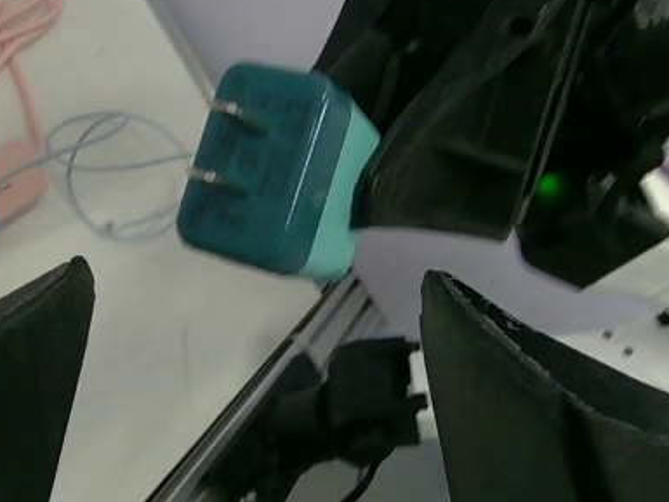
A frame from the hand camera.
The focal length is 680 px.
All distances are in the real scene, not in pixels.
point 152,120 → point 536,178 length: 50.8 cm
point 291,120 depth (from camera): 13.6 cm
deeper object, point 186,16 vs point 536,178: point 186,16
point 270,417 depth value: 58.9 cm
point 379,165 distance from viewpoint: 15.9 cm
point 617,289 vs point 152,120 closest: point 617,289
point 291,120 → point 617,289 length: 30.9 cm
